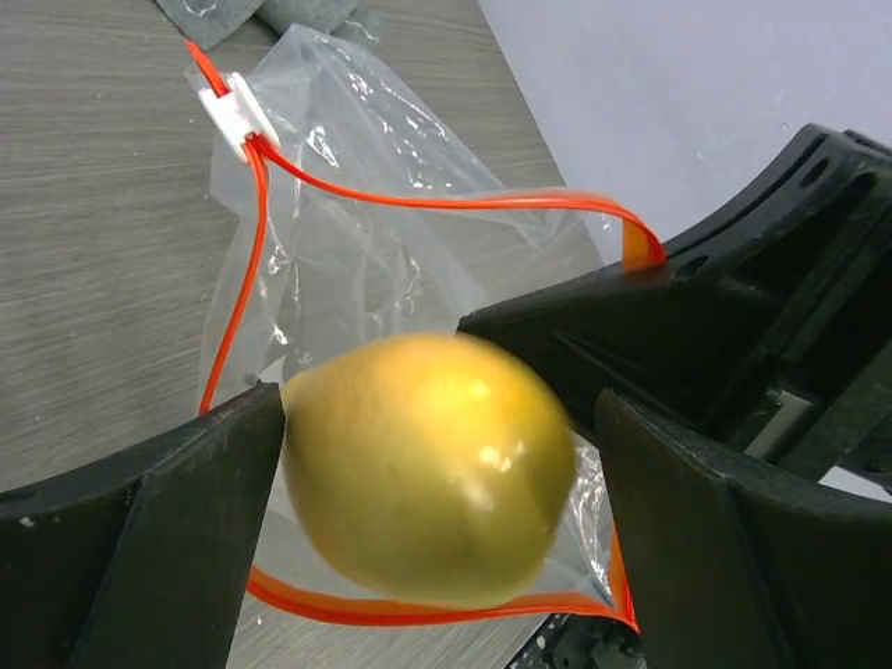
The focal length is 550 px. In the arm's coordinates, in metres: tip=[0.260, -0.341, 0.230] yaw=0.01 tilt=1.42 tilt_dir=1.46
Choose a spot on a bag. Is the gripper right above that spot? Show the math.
Bag: at (349, 271)
Going straight down, the gripper lands at: (200, 509)
Error right in the picture ~ 0.068 m
Error up in the picture ~ 0.180 m
Picture right, in the arm's axes = (cos(yaw), sin(yaw)) = (cos(0.01), sin(0.01)) = (1.000, 0.010)
Picture up, in the arm's axes = (-sin(yaw), cos(yaw)) = (-0.010, 1.000)
Move = error right * picture right + error up * picture up = 0.068 * (1.000, 0.010) + 0.180 * (-0.010, 1.000) = (0.066, 0.181) m
Target = tip + move = (0.260, -0.341) + (0.066, 0.181) = (0.326, -0.160) m
Distance to move = sqrt(0.066**2 + 0.181**2) = 0.193 m
Lined up (within 0.02 m)? 0.193 >= 0.02, so no
